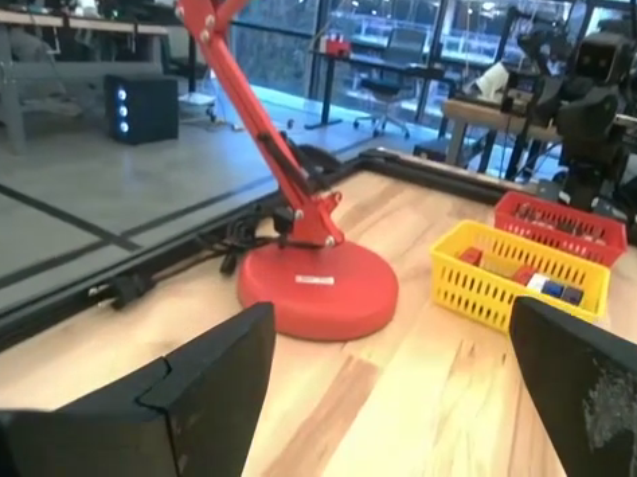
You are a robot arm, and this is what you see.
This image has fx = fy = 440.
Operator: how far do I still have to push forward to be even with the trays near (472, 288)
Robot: around 25.8 cm
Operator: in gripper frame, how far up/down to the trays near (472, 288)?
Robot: 12.0 cm down
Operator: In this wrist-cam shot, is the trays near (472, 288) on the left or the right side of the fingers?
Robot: right
